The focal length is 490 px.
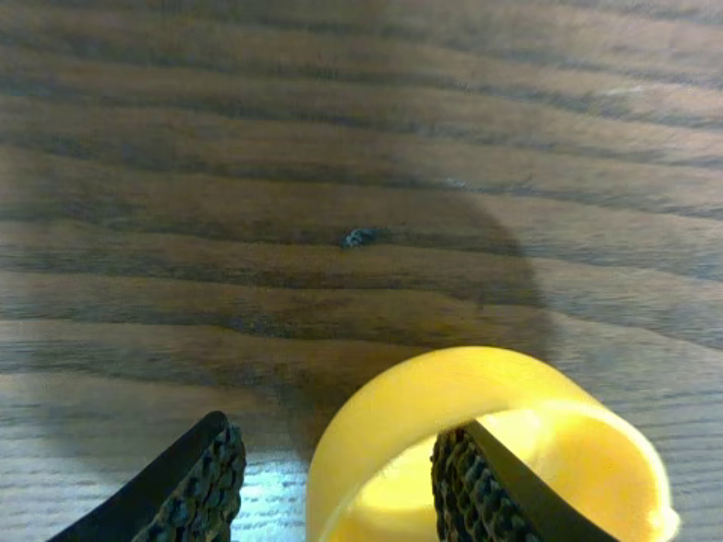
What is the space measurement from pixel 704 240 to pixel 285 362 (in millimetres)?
102

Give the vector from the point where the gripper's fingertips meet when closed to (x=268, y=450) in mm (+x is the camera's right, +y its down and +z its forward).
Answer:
(-16, 6, 12)

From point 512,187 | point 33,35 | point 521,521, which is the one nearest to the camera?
point 521,521

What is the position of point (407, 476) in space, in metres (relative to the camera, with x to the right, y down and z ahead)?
(0.010, 0.046, 0.110)

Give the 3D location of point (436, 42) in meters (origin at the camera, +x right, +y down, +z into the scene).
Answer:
(0.015, -0.046, 0.099)

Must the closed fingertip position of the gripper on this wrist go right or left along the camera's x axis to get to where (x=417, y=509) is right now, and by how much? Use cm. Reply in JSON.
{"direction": "right", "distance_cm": 1.7}

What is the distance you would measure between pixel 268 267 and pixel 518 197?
2.20 inches

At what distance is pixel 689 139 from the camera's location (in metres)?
0.113

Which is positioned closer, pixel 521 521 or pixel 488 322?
pixel 521 521

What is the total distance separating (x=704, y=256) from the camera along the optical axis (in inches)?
4.67

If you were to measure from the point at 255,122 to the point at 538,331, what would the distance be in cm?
7.8

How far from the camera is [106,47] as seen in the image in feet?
0.291

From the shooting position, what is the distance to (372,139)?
10.0 centimetres

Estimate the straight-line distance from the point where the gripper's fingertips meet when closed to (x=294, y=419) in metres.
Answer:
0.015

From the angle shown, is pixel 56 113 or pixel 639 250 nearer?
pixel 56 113

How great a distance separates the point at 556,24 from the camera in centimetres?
10.3

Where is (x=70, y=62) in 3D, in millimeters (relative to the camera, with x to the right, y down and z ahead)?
(-54, -39, 88)

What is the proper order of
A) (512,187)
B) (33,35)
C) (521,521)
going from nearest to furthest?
1. (521,521)
2. (33,35)
3. (512,187)

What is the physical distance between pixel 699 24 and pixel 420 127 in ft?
0.218

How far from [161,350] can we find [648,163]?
0.374 feet

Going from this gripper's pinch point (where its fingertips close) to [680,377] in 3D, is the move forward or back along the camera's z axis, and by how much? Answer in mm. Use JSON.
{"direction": "forward", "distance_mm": 28}

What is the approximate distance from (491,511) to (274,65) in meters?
0.086

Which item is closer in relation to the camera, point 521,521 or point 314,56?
point 521,521

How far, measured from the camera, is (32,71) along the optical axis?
8.7cm

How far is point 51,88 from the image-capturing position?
8.8 centimetres

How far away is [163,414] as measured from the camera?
102mm

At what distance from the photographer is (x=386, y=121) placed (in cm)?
10.0
